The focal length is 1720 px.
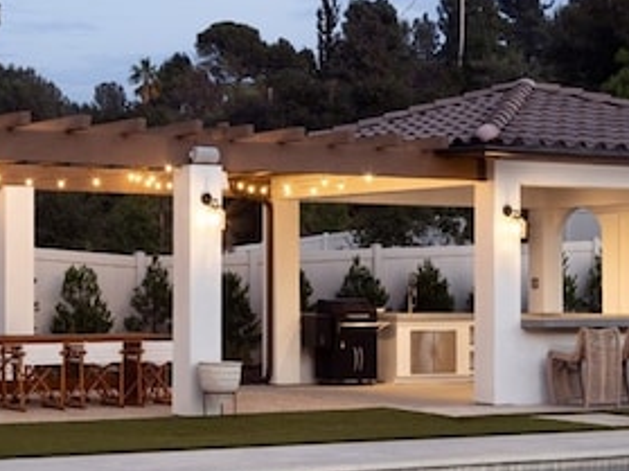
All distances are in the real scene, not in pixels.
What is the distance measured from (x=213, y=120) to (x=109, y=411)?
32.6 m

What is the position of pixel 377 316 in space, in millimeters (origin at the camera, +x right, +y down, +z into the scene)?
(934, 1204, 25501)

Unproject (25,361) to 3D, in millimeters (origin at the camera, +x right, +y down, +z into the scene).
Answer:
(-3402, 1489, 20081)

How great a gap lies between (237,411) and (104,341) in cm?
193

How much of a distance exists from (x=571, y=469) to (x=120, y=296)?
1332cm

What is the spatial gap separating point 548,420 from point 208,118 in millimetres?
35383

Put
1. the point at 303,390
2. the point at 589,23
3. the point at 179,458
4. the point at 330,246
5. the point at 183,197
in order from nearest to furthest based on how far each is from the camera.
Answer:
1. the point at 179,458
2. the point at 183,197
3. the point at 303,390
4. the point at 330,246
5. the point at 589,23

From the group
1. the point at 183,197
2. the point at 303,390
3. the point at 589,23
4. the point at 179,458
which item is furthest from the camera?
the point at 589,23

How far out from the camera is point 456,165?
20834mm

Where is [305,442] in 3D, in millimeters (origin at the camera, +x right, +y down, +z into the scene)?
(-85, 1937, 16012)

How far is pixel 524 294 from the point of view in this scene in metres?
27.7

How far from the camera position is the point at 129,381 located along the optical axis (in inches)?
854

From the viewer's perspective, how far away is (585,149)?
67.8ft

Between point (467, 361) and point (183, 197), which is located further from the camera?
point (467, 361)

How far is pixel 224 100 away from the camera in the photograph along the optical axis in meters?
56.0

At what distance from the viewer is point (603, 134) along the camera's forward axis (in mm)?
21586

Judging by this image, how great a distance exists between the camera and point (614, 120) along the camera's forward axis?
22.7 metres

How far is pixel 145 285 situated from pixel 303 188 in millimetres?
3918

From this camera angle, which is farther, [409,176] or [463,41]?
[463,41]

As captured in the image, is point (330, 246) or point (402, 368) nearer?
point (402, 368)

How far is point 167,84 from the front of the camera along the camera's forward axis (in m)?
63.6

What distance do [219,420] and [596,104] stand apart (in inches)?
326

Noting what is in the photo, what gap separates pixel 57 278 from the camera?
2654 cm
